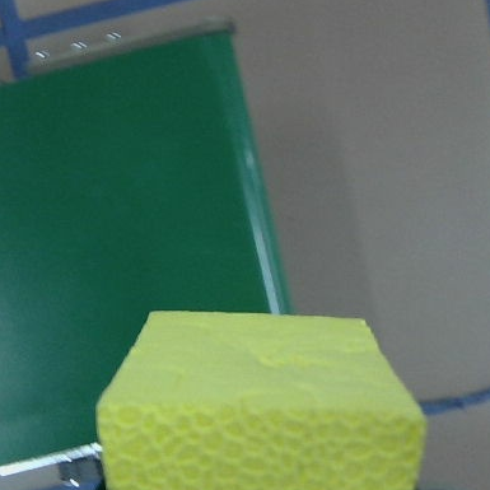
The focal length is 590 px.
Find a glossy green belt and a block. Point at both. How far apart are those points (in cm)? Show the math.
Glossy green belt: pixel (12, 290), depth ≈ 23.6 cm
Block: pixel (261, 424), depth ≈ 11.3 cm
Gap in the image plane ≈ 9.0 cm
Depth gap = 23.6 − 11.3 = 12.3 cm
Straight-line distance = √(gap in the image plane² + depth gap²) = √(9.0² + 12.3²) = 15.2 cm
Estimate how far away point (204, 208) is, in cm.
23.4
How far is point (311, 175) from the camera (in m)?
0.30
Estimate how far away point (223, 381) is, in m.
0.12
